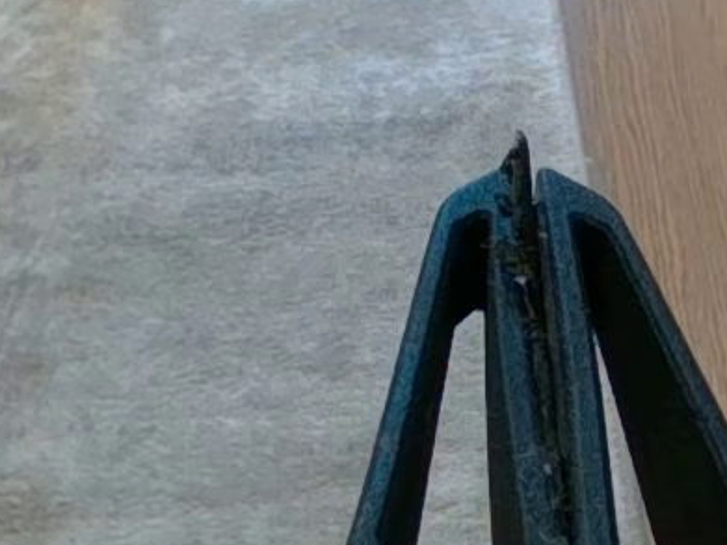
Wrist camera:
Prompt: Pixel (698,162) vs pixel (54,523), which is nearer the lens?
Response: pixel (54,523)

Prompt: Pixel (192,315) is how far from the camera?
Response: 92.8 cm

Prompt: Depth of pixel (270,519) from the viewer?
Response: 81.9 cm

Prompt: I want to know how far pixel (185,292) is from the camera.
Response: 94.1 cm

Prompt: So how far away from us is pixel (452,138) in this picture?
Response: 102.5 cm

